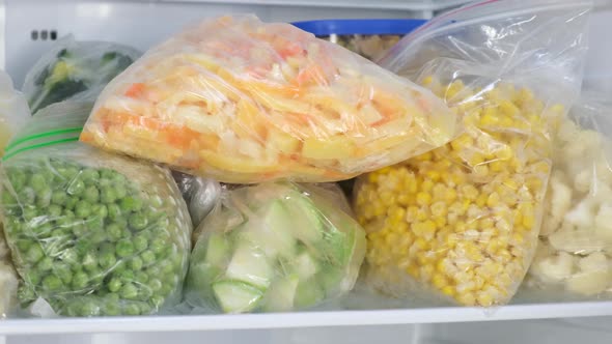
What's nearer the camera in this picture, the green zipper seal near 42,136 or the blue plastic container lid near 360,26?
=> Looking at the green zipper seal near 42,136 and the blue plastic container lid near 360,26, the camera sits closer to the green zipper seal.
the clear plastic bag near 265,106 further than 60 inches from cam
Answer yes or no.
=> No.
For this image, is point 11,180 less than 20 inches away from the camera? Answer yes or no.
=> No.
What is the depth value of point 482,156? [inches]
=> The distance between the lens and point 482,156 is 35.1 inches.
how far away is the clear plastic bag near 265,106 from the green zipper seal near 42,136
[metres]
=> The distance of the green zipper seal near 42,136 from the clear plastic bag near 265,106 is about 0.162 metres.
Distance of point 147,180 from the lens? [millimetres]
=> Point 147,180 sits 850 millimetres from the camera.
